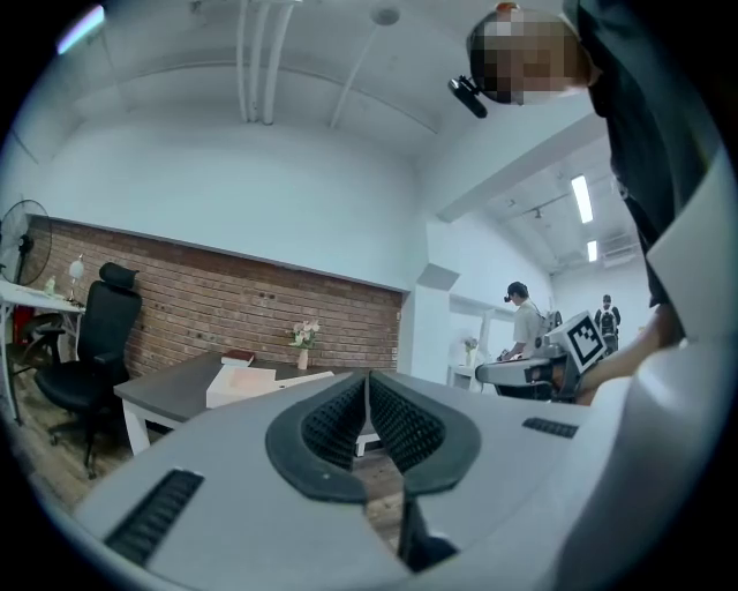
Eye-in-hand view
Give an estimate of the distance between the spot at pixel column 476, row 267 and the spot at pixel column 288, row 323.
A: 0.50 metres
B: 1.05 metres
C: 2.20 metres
C
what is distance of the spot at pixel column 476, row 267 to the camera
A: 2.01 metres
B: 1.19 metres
A
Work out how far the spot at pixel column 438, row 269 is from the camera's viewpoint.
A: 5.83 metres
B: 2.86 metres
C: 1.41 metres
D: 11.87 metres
C
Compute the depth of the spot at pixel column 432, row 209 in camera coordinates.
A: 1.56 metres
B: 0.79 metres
A
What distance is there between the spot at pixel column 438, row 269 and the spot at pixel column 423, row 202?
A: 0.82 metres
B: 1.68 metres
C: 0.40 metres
A
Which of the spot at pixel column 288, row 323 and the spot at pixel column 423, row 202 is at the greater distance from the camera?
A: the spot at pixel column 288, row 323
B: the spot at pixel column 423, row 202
B
